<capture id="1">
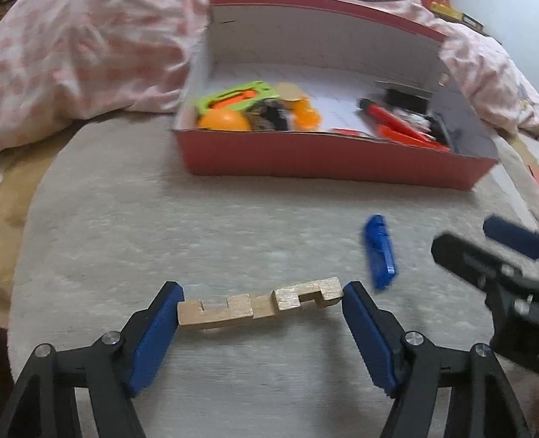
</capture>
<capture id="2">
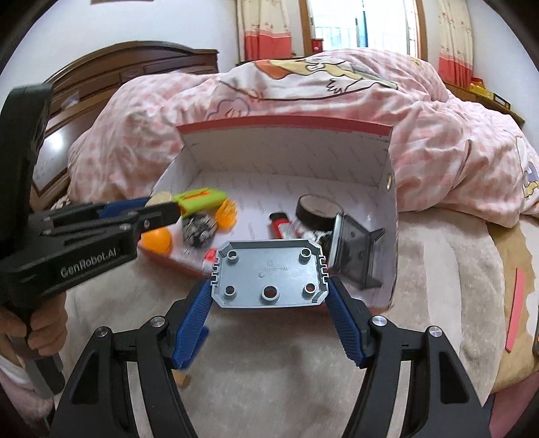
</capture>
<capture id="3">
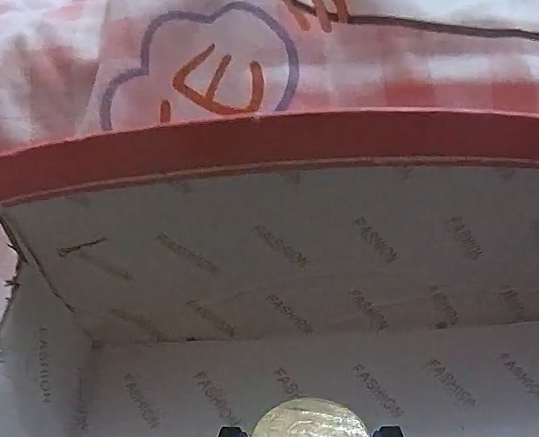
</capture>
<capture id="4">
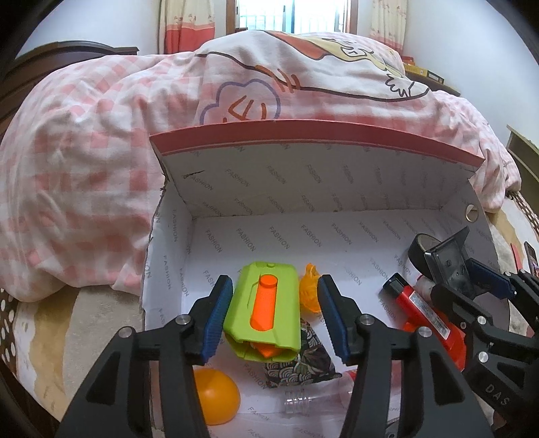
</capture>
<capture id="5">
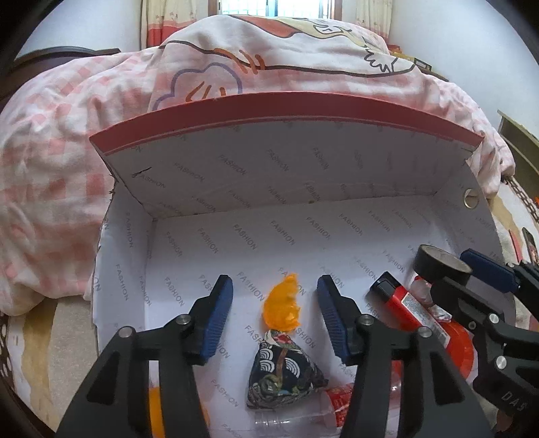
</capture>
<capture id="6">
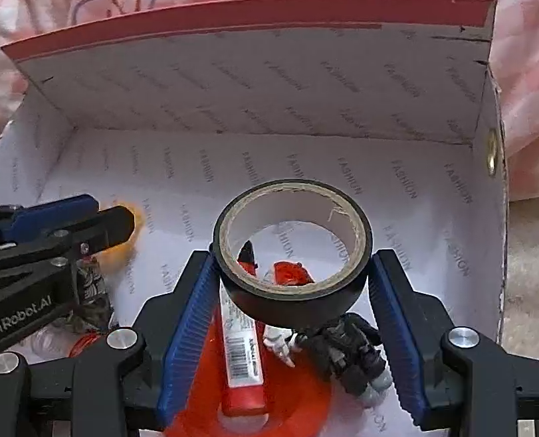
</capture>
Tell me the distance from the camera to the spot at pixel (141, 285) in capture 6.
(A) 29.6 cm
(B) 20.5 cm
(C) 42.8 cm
B
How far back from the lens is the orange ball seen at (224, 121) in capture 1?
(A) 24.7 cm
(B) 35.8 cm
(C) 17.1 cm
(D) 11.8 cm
C
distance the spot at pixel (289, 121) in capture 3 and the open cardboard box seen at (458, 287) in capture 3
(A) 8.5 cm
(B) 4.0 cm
A
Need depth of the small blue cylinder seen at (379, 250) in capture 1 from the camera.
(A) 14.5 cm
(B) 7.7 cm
A
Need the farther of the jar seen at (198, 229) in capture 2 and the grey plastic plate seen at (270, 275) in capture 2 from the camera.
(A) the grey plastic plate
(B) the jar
B
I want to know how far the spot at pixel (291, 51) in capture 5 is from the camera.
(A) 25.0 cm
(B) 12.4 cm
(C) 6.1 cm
B
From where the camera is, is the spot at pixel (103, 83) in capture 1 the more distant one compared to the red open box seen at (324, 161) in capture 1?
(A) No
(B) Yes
B
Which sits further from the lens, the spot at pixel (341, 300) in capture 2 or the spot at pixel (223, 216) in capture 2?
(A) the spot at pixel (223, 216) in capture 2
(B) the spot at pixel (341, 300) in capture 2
A
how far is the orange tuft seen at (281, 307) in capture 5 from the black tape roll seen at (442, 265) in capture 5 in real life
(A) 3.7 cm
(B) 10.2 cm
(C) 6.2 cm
B
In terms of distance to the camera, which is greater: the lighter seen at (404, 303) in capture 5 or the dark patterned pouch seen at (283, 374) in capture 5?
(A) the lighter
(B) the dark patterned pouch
A
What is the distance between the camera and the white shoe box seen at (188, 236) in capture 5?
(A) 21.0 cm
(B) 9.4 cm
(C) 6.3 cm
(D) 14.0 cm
D
